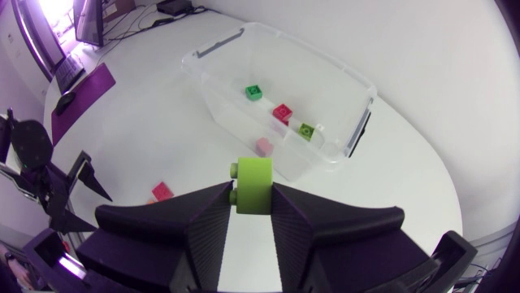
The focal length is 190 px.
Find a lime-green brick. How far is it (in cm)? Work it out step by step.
Position in the image: (253, 185)
Opposite edges: (250, 214), (252, 157)
Size in the image = sqrt((252 - 250)^2 + (214 - 157)^2) = 57 px
Real size: about 3.2 cm
Depth = focal length * real size / size in the image = 190 * 3.2 / 57 = 10.7 cm
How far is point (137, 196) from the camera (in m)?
0.319
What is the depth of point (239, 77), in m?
0.408
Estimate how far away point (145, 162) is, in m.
0.359
